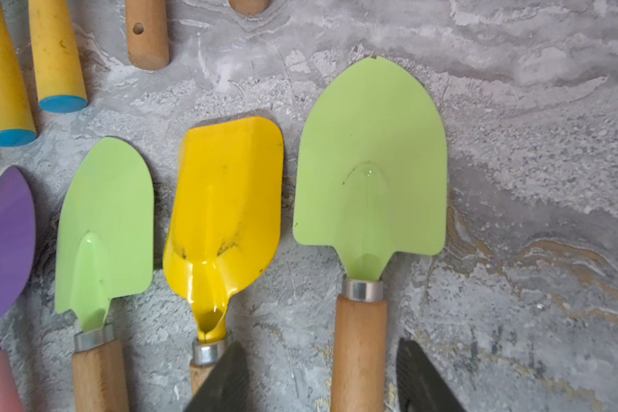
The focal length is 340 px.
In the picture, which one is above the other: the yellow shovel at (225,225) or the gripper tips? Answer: the yellow shovel at (225,225)
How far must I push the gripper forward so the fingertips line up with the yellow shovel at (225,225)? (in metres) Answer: 0.073
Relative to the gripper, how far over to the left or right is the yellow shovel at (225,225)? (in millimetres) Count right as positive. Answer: -50
